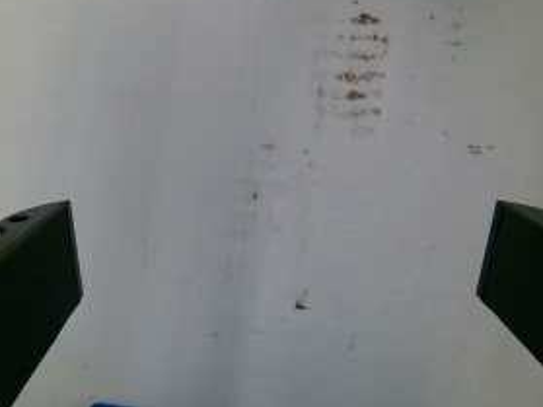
Between the spot at x=41, y=328 and the spot at x=26, y=2, the one closer to the camera is the spot at x=41, y=328.
Between the spot at x=26, y=2 and the spot at x=213, y=219, the distance is 7.0 in.
The spot at x=191, y=78 lies at a distance from the spot at x=41, y=328 of about 8.1 in.
The distance between the lens and the spot at x=425, y=88 is 10.3 in.
The spot at x=191, y=78 appears at a camera distance of 10.1 in.
